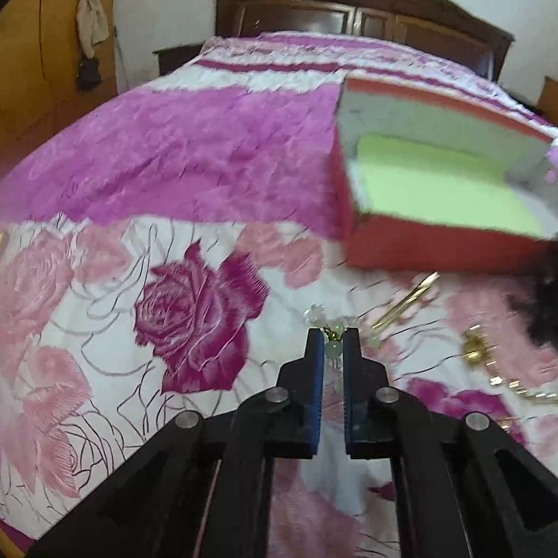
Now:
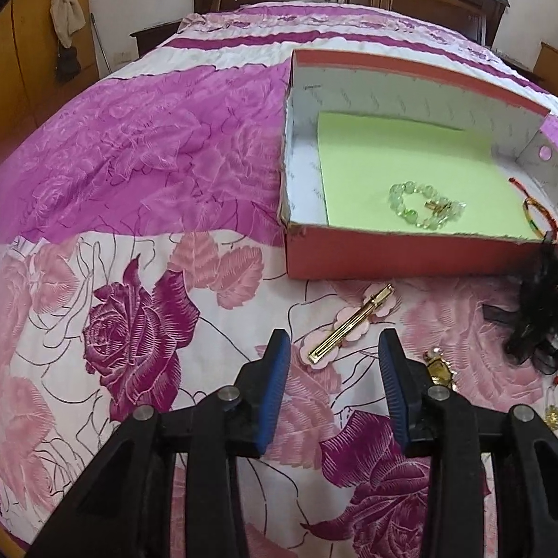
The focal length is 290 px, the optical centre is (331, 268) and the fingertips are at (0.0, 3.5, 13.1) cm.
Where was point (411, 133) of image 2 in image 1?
[439, 157]
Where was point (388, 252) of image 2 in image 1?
[437, 243]
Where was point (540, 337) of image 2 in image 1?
out of view
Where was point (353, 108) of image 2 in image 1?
[391, 132]
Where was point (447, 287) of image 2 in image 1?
[478, 281]
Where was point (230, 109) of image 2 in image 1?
[276, 124]
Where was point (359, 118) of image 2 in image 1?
[396, 142]
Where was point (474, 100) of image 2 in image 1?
[490, 129]
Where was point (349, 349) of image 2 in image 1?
[404, 326]
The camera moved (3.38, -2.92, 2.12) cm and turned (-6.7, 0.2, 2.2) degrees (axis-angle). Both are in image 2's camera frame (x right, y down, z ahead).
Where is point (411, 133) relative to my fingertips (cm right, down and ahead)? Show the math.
Match in image 1: (439, 157)
Lens distortion: too large to triangulate
Depth ≈ 25.1 cm
Right of the camera ≈ 7.7 cm
Down from the camera ≈ -13.1 cm
Offset = (right, down, depth) - fingertips = (7.7, -13.1, 25.1) - (0.0, 3.5, 13.1) = (7.7, -16.6, 12.0) cm
Between the fingers? no
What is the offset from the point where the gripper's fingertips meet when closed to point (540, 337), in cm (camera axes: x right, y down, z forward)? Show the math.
Match in image 1: out of view, so can't triangulate
Depth ≈ 13.8 cm
Right of the camera ≈ 12.6 cm
Down from the camera ≈ 4.2 cm
Offset = (right, down, depth) - fingertips = (12.6, 4.2, 13.8) - (0.0, 3.5, 13.1) = (12.6, 0.7, 0.7) cm
Between the fingers? no
